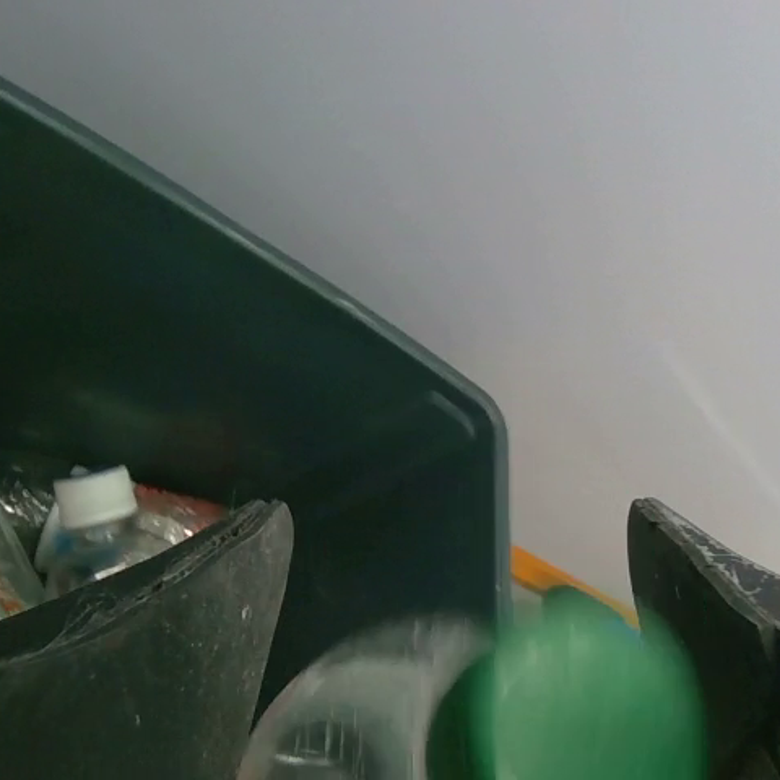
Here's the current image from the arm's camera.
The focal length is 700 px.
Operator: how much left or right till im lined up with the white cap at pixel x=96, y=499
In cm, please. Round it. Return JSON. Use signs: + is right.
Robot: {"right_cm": -21}
